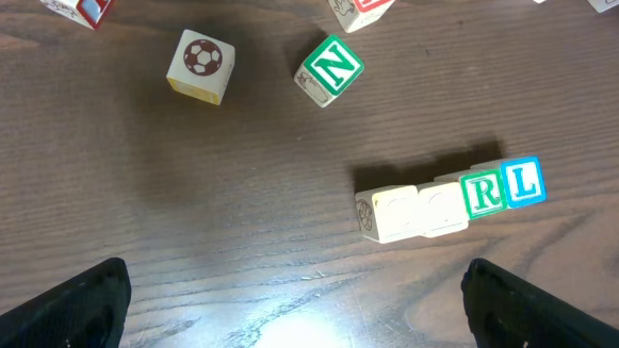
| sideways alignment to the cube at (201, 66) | Left by 5.1 centimeters. |
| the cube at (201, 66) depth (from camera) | 19.3 centimeters. |
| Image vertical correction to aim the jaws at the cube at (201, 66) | Up. |
